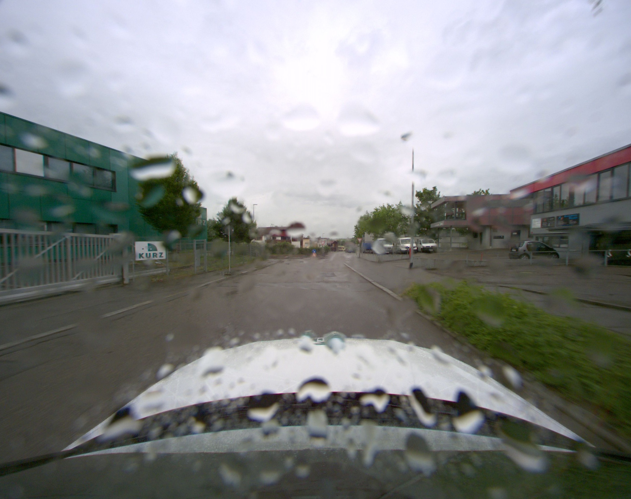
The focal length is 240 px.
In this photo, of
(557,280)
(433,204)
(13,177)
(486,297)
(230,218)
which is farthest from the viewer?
(433,204)

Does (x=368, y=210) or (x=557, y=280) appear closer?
(x=557, y=280)

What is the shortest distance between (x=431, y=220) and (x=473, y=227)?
630cm

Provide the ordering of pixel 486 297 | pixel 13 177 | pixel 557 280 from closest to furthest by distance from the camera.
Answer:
pixel 486 297, pixel 557 280, pixel 13 177

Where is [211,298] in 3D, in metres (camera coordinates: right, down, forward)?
(-3.50, 1.60, 7.61)

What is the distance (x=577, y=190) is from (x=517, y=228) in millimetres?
13438

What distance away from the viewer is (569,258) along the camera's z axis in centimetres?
1572

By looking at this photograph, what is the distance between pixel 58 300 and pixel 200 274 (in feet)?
23.6

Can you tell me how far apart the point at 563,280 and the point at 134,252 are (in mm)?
17289

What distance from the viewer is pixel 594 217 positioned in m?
14.9

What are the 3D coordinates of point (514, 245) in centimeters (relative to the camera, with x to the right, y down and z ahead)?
(1522, -18, 1845)

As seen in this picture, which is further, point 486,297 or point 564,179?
point 564,179

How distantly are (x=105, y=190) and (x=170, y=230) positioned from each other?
552 cm

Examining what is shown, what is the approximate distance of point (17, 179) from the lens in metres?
13.3

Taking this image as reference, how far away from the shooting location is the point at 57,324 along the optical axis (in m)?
5.00

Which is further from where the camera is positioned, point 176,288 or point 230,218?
point 230,218

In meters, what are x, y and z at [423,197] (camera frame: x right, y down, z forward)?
(17.14, -8.27, 38.87)

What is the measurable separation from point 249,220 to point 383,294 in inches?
951

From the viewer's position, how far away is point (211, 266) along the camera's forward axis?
17759 mm

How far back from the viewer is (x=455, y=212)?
2988 cm

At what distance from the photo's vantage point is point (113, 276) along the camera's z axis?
33.4ft

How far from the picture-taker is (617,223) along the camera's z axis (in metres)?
12.4

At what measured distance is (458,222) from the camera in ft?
97.6
